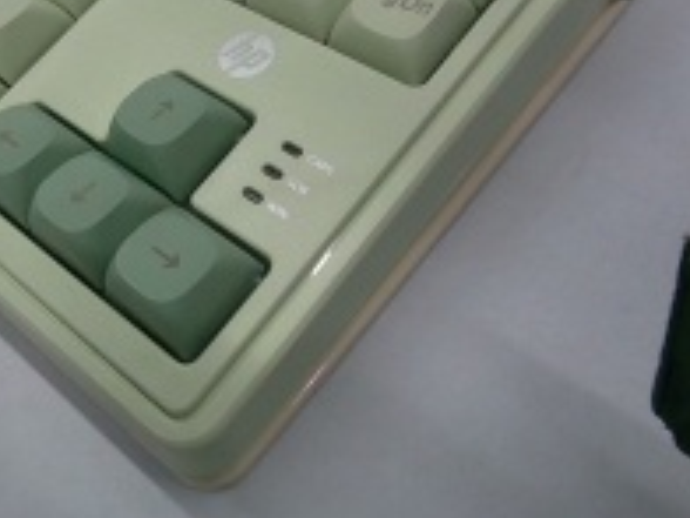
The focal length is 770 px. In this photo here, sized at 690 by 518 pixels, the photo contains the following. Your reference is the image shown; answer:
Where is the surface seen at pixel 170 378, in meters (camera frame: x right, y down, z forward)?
(-0.025, 0.017, 0.107)

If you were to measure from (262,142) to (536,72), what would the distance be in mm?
51

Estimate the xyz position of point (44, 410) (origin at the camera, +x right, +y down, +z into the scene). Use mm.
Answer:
(-53, 27, 129)

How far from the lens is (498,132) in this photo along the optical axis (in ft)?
0.460

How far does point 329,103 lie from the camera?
0.407 ft

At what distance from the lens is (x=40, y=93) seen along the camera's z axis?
0.132 metres

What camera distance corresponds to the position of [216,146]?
0.396ft

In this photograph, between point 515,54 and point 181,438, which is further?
point 515,54

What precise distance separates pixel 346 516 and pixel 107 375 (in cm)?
4.2

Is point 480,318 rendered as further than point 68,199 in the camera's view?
Yes

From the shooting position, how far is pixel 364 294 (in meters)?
0.125

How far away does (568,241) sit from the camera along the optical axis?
140 mm

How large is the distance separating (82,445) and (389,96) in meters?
0.077

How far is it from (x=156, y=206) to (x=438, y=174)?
1.76 inches

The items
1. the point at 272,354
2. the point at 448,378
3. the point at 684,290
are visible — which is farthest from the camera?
the point at 448,378

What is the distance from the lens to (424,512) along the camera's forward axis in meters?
0.120

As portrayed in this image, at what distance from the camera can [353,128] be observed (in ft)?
0.399

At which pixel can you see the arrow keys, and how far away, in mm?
(107, 199), 114 mm
